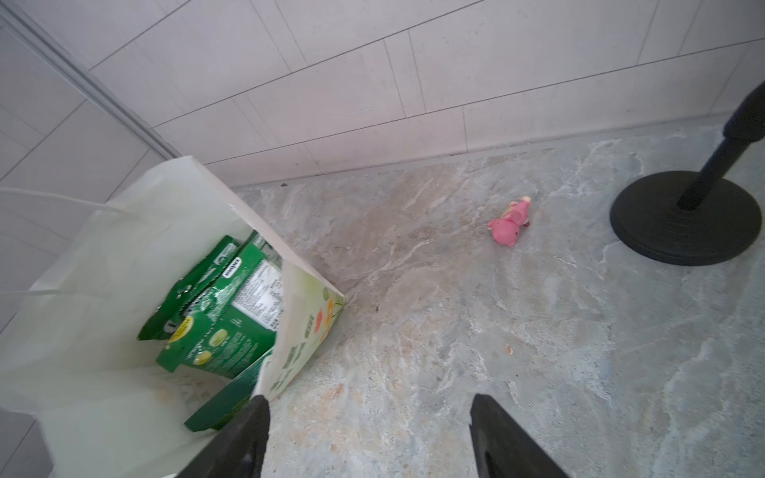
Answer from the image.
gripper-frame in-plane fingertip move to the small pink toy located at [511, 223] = right: 0.19 metres; down: 0.03 metres
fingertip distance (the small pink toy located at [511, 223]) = 0.33 metres
